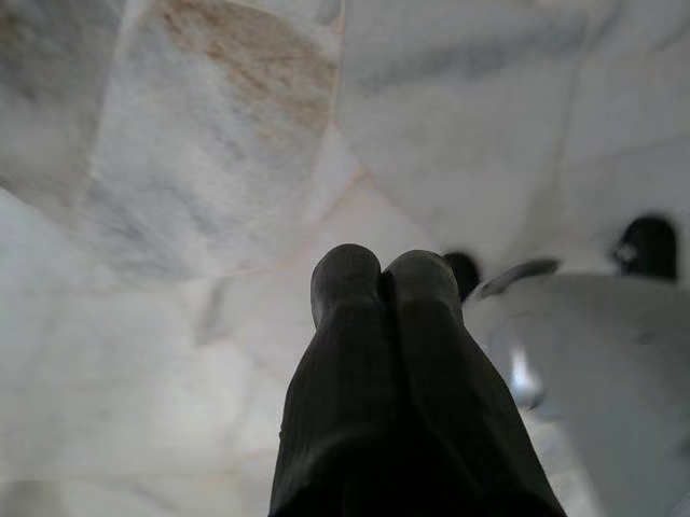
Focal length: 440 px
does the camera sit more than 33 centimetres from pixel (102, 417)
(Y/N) Y
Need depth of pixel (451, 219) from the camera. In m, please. About 0.602 metres
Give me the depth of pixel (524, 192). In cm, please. About 58.8 centimetres
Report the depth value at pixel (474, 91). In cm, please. About 57.6 centimetres
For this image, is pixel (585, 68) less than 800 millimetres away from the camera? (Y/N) Y
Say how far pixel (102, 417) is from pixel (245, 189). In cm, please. About 50.5 centimetres
